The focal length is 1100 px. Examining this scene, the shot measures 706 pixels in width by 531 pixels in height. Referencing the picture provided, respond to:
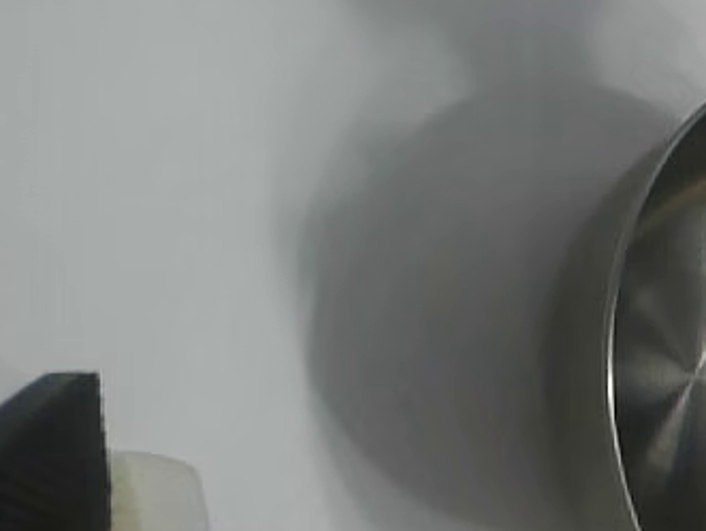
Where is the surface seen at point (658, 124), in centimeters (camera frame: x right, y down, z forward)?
(12.6, -5.8, 44.7)

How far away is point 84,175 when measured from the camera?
35.7 cm

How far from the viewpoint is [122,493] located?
0.342m

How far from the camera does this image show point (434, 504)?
1.284 ft

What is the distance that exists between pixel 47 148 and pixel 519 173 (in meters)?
0.173

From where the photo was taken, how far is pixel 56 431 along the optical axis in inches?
4.33

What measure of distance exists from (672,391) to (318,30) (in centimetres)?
18.5

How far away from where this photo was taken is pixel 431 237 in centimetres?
40.3

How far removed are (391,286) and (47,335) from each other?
11.7 cm

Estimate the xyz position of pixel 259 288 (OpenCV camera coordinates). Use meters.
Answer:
(-0.031, 0.008, 0.376)

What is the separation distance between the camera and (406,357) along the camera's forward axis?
0.393 m

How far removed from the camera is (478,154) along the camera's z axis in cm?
41.4

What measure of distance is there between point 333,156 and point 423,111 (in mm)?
41

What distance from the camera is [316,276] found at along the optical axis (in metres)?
0.384

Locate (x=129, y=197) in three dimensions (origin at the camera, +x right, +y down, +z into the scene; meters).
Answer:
(-0.072, -0.022, 0.362)

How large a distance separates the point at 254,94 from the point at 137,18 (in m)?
0.046

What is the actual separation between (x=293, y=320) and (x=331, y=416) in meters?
0.035

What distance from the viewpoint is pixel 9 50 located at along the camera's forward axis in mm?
352
